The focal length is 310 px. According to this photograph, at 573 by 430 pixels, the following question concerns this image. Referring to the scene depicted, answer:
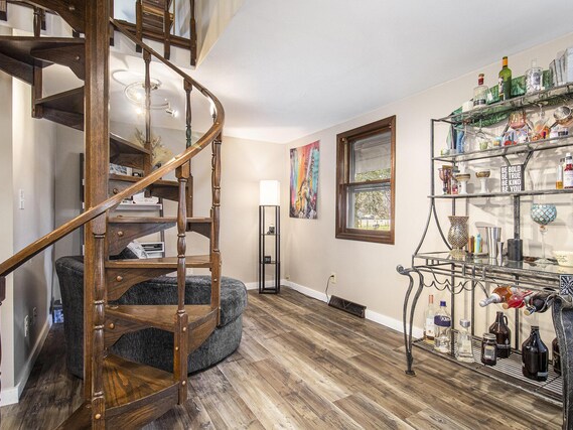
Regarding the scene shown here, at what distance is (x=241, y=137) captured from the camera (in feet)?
15.5

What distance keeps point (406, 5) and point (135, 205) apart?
3574 mm

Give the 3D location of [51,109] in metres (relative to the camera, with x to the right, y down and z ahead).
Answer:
(-1.57, -0.71, 2.18)

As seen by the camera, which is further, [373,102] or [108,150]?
[373,102]

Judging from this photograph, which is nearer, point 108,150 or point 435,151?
point 108,150

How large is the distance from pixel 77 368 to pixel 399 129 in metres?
3.37

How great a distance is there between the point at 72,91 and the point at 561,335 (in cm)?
298

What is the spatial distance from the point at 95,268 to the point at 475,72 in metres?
2.95

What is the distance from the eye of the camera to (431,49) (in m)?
2.17

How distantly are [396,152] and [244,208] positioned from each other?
8.09 feet

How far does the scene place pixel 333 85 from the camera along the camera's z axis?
9.24 ft

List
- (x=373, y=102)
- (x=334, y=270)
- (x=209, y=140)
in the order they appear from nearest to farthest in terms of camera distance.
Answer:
(x=209, y=140) < (x=373, y=102) < (x=334, y=270)

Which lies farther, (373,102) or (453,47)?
(373,102)

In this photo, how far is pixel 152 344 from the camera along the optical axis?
2.26 m

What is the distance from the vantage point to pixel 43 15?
220 cm

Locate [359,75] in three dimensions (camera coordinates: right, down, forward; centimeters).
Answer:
(61, -117, 260)

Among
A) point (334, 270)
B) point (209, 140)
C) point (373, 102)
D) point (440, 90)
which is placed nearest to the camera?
point (209, 140)

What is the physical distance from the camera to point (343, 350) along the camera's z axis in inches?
106

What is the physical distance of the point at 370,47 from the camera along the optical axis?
7.15ft

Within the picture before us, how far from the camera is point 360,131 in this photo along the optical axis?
3.62m

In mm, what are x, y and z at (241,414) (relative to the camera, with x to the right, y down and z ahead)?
(-263, 1174, 1865)

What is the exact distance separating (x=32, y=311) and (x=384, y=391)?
271 centimetres

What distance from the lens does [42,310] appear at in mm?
2982
